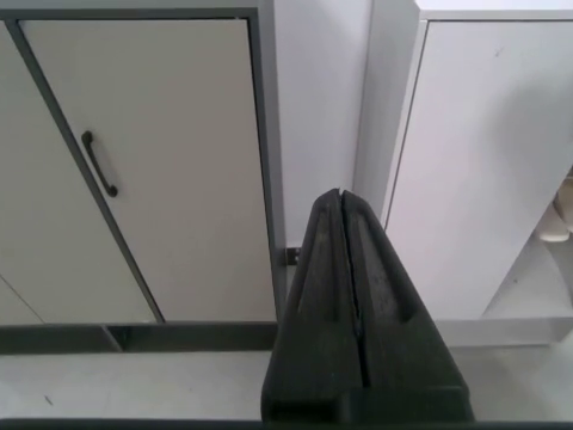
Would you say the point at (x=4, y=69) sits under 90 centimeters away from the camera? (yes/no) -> Yes
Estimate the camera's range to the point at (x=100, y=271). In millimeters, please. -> I'd say 719 millimeters.
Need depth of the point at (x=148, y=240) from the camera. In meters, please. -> It's 0.662 meters away.
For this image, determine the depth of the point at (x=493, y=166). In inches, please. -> About 21.1 inches.
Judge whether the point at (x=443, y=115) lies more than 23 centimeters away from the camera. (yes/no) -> Yes
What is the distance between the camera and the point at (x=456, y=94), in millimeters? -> Somewhere near 464 millimeters.
